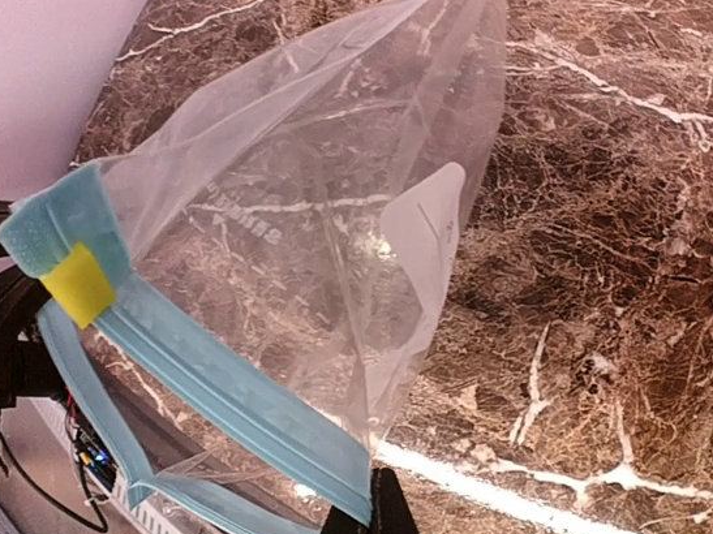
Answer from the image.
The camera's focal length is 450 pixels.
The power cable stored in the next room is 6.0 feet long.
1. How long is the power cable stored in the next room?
6.0 feet
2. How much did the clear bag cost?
The photo doesn't show what the bag cost, so I can't tell.
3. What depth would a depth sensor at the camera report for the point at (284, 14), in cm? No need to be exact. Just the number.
38
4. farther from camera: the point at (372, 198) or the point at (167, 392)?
point at (167, 392)
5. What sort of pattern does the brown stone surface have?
It has a marbled pattern with a web of fine pale lines and some thicker white veins.
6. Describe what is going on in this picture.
A clear plastic bag with blue strips along its opening is held open over a brown marbled surface. Black gripper parts are at the left and bottom edges, and a small yellow piece sits near one end of the blue strip. Some wiring and electronics can be seen at the lower left.
